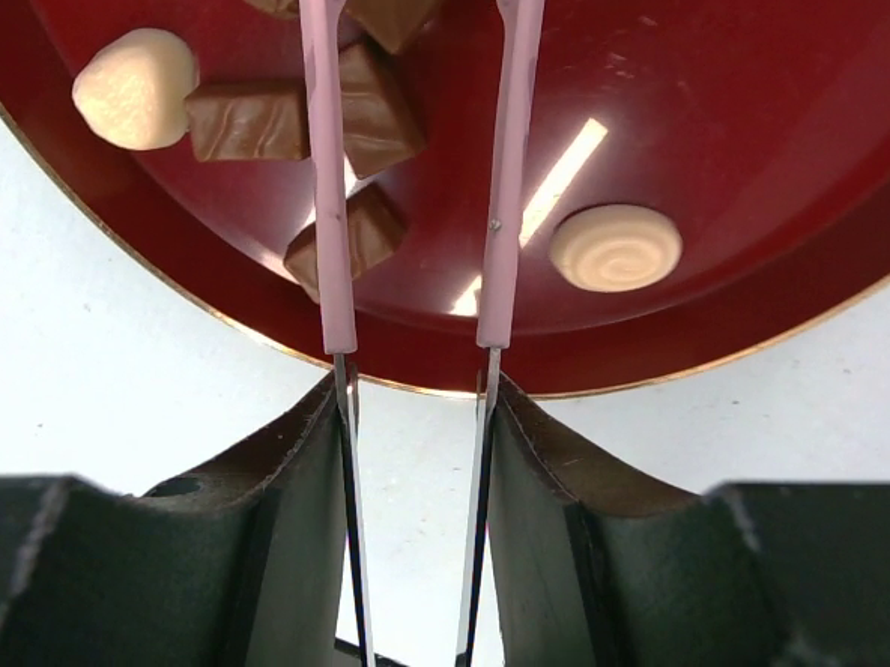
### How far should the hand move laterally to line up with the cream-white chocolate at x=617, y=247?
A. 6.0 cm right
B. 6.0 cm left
A

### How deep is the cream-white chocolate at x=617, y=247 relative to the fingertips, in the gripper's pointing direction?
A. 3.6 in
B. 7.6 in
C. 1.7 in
C

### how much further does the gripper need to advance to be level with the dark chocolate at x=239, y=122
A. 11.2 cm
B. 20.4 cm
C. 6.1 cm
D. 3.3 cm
C

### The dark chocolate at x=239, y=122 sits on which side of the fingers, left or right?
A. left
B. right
A

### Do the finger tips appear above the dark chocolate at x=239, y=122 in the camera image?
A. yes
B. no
B

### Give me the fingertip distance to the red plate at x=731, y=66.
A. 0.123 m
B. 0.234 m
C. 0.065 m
A

